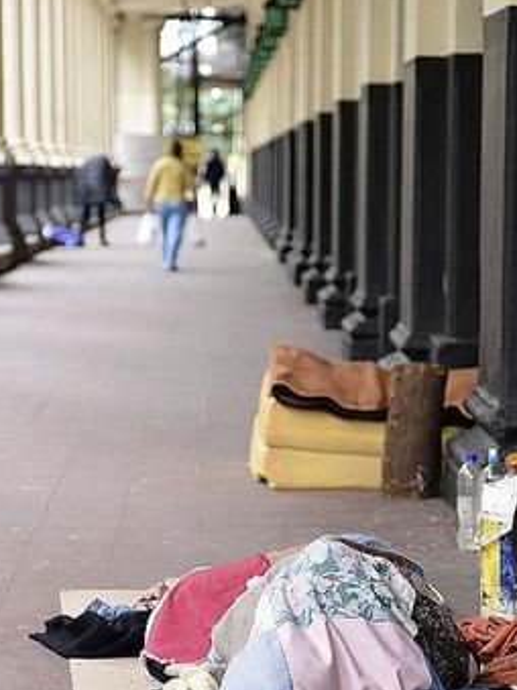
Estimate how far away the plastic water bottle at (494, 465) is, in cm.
572.7
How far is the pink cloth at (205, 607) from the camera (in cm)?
508.6
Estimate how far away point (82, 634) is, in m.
5.215
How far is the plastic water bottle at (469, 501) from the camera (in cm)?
636.7
